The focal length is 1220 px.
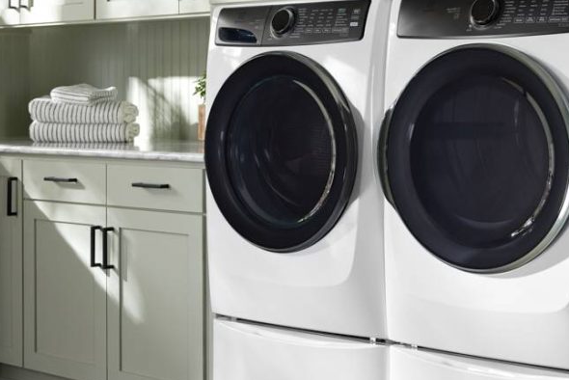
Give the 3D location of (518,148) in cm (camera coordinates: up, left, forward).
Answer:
(10, -54, 284)

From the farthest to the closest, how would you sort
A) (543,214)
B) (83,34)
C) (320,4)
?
(83,34), (320,4), (543,214)

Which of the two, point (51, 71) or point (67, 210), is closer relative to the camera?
point (67, 210)

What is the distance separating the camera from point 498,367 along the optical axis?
292 centimetres

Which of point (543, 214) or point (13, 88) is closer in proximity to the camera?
point (543, 214)

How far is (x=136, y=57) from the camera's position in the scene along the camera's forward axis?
190 inches

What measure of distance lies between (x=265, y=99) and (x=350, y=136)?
0.33 meters

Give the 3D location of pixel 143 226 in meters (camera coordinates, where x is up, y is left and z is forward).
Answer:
(-0.11, 0.45, 3.88)

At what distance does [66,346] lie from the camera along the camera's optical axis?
4.16m

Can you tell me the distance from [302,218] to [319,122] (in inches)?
10.5

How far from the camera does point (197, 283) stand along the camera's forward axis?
3.73 m

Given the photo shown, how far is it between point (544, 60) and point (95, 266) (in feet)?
5.99

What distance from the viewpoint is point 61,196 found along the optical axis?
4.16 m

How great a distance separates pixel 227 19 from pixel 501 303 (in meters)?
1.22

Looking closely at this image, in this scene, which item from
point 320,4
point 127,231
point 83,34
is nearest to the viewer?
point 320,4

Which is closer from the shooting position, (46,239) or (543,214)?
(543,214)

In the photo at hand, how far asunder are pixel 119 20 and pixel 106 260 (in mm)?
886

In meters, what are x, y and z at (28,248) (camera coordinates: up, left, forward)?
(-0.21, 0.90, 4.30)

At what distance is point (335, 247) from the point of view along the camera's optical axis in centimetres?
325

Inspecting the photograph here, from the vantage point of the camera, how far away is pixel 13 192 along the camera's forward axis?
4350mm

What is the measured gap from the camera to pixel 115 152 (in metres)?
3.90

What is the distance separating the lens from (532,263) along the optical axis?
9.22ft

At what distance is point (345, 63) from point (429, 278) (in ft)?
2.02
